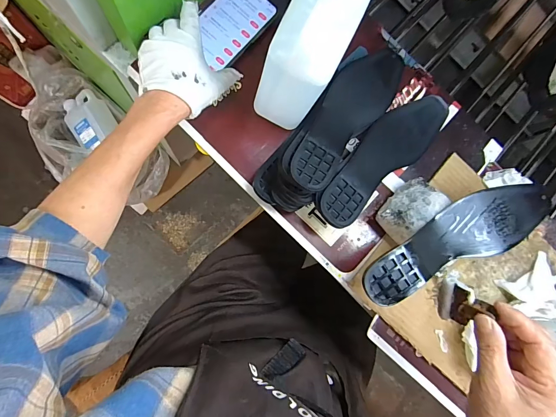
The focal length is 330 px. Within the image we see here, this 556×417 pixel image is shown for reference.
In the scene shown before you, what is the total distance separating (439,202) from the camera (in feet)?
1.384

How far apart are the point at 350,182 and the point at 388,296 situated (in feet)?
0.491

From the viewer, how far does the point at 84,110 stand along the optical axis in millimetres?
928

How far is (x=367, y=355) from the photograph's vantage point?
587mm

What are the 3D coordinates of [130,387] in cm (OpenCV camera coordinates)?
(-9.0, 10.9, 20.0)

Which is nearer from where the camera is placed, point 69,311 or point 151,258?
point 69,311

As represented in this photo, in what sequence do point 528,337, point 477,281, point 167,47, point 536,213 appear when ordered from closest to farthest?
1. point 528,337
2. point 167,47
3. point 536,213
4. point 477,281

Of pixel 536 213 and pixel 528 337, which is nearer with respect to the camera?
pixel 528 337

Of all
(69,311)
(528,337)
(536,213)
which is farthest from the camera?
(536,213)

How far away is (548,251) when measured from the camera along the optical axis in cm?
51.0

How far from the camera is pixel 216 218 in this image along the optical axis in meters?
1.205

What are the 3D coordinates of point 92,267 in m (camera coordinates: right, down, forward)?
(-0.169, 0.054, 0.298)

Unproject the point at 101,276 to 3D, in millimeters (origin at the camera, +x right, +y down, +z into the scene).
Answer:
(-174, 67, 323)

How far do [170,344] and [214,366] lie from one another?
0.661 feet

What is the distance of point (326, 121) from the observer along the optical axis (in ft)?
1.413

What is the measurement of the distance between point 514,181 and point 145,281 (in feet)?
3.615

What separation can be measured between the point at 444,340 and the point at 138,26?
1.880 feet

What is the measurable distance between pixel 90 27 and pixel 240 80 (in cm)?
19.4

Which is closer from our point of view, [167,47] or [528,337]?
[528,337]

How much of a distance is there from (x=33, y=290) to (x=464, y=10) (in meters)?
0.638

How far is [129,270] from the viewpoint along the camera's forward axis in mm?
1163

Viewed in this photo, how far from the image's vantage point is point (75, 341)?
252mm

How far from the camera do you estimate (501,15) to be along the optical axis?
3.510ft
